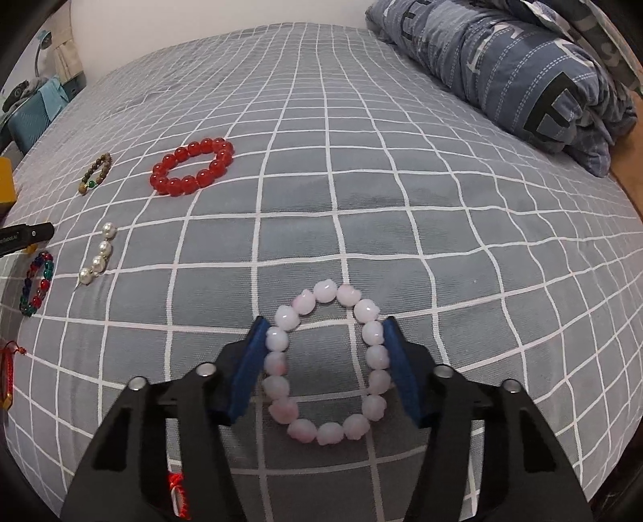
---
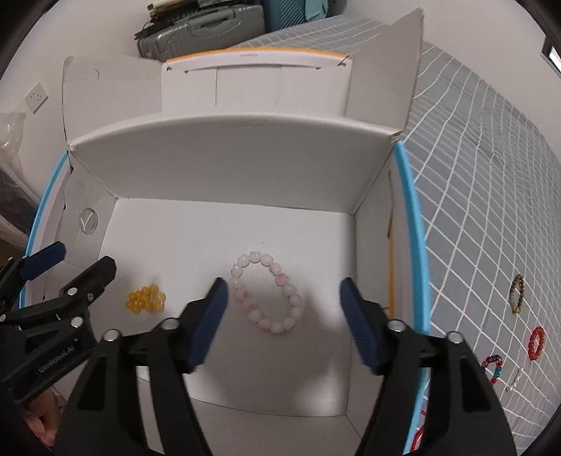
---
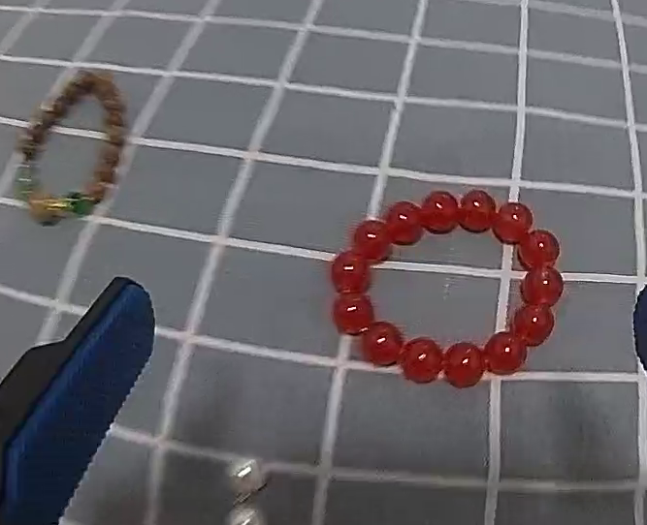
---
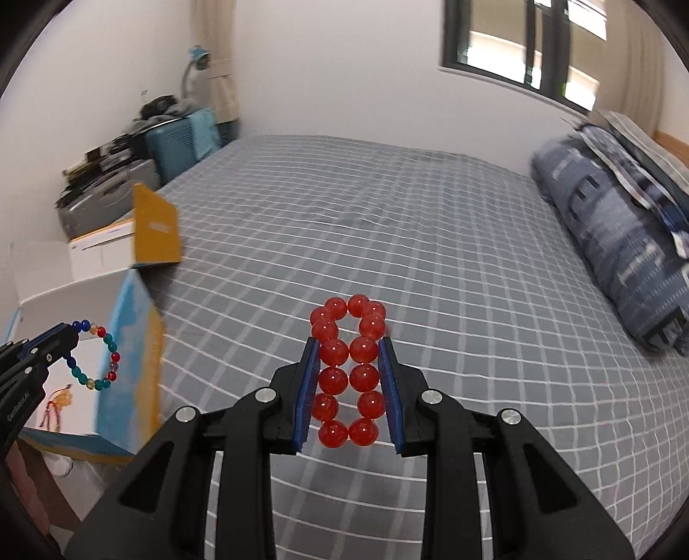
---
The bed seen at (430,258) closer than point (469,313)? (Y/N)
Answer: N
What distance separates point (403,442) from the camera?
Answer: 63 mm
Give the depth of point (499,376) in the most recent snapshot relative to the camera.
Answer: 311 mm
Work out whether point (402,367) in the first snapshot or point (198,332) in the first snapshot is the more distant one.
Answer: point (198,332) in the first snapshot
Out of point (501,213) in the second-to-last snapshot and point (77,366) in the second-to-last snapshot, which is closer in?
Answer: point (77,366) in the second-to-last snapshot
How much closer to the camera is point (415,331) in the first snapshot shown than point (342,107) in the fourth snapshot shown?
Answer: 864 mm
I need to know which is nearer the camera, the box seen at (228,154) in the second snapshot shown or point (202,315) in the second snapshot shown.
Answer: point (202,315) in the second snapshot shown
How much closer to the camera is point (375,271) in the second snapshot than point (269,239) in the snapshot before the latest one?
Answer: 51 mm
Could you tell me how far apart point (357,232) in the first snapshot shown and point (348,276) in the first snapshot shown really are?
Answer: 30 mm
